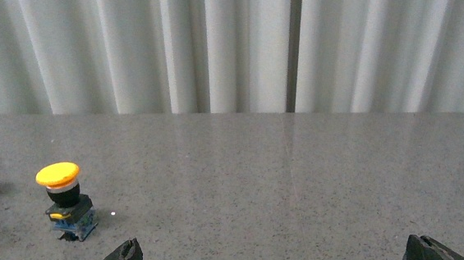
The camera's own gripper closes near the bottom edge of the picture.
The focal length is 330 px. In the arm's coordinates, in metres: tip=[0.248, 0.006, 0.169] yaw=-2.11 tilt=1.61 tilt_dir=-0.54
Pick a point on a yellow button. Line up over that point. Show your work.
Yellow button: at (58, 175)
Where the gripper would land: below the image
Offset right in the image ≈ -0.183 m
Offset up in the image ≈ 0.198 m
Image right, in the arm's axes = (cos(yaw), sin(yaw)) = (cos(-2.11), sin(-2.11)) = (-0.513, -0.858)
Image up, in the arm's axes = (-sin(yaw), cos(yaw)) = (0.858, -0.513)
Move = offset right × image right + offset up × image up = -0.183 × (-0.513, -0.858) + 0.198 × (0.858, -0.513) = (0.264, 0.055) m
Target = tip + move = (0.248, 0.006) + (0.264, 0.055) = (0.512, 0.061) m
Distance to move = √(0.264² + 0.055²) = 0.270 m
Lined up before the move (within 0.02 m)? 0.270 ≥ 0.02, so no
